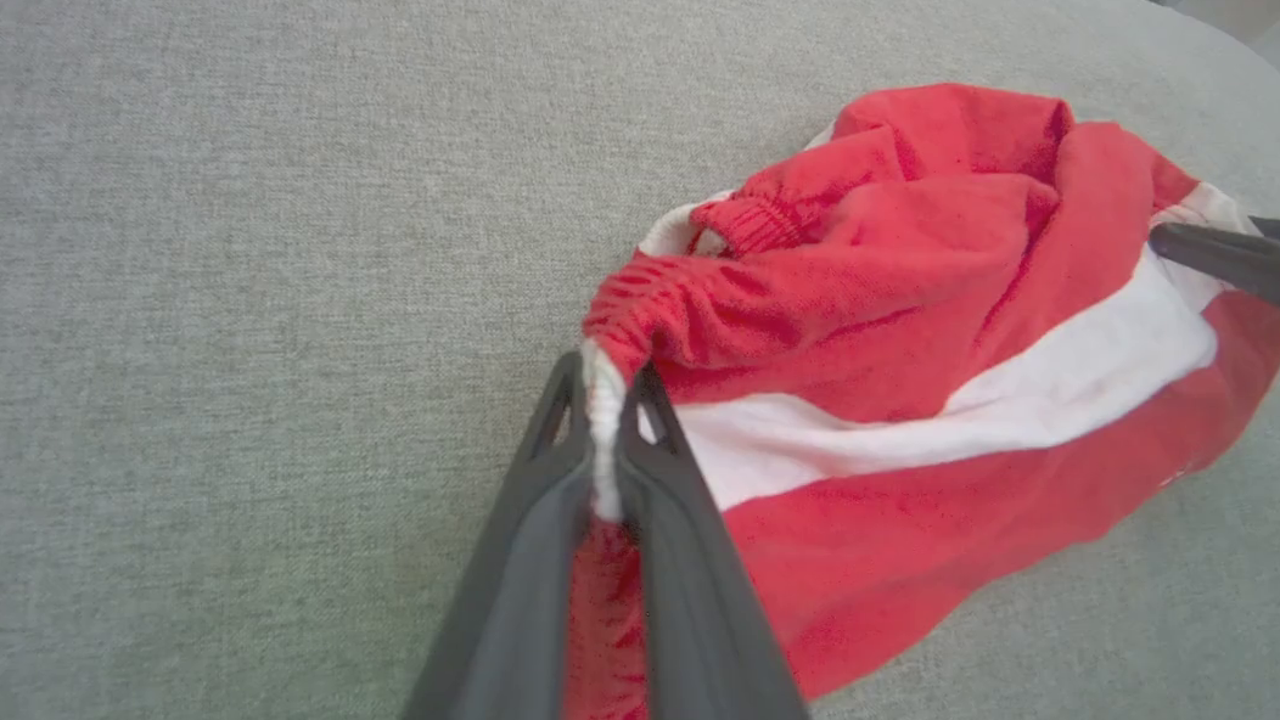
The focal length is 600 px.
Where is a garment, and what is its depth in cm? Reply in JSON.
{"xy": [953, 370], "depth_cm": 14.1}
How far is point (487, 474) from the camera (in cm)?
15.0
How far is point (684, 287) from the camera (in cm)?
11.4
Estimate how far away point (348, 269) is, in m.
0.161
